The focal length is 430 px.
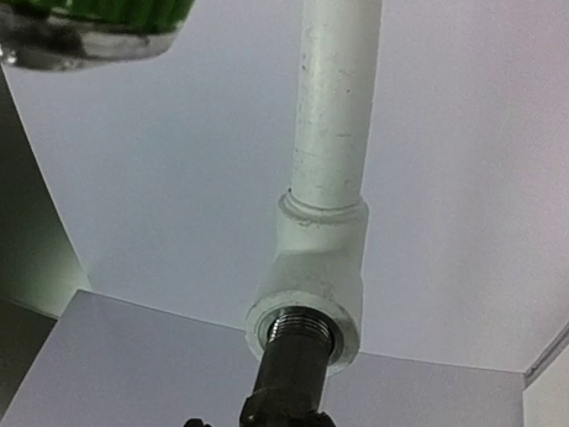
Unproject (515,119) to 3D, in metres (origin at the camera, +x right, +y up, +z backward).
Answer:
(0.251, 0.102, -0.409)

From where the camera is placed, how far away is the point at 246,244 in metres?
0.65

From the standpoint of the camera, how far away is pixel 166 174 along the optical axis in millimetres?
589

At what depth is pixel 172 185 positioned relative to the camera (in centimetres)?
59.9

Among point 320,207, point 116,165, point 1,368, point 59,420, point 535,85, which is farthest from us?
point 1,368

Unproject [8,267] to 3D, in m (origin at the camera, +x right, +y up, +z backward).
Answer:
(-0.751, -0.145, -0.983)

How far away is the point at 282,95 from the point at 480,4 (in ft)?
0.77

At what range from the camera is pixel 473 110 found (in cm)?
41.7

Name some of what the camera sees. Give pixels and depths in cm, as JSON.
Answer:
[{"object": "tee", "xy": [310, 295], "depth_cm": 11.7}]

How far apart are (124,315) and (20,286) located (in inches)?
17.56

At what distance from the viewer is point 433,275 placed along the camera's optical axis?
1.954ft

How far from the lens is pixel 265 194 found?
56.7 centimetres

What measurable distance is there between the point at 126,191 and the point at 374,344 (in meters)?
0.51

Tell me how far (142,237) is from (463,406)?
65.8 cm

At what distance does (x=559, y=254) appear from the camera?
51.1 centimetres

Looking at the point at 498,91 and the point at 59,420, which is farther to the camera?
the point at 59,420

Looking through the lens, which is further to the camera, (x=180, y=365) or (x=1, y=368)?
(x=1, y=368)

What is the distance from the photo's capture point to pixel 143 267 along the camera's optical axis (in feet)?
2.50
